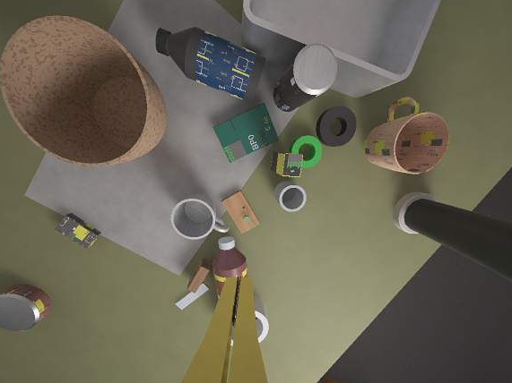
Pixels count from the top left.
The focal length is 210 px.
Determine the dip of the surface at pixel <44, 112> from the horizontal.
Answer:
87°
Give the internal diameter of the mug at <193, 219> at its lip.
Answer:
6.3 cm
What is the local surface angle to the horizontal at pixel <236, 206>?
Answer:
0°
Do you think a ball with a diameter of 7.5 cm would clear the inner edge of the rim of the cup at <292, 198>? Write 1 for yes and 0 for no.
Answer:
0
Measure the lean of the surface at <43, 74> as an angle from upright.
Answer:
3°
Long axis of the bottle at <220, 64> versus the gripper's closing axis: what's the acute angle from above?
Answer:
19°
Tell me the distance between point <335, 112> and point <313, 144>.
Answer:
6.6 cm
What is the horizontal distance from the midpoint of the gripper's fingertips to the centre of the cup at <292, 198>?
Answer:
10.1 cm
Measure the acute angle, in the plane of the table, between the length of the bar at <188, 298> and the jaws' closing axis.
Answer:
38°
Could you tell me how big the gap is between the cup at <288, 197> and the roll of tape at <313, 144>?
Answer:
3.3 cm
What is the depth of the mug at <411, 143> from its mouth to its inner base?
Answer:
8.4 cm
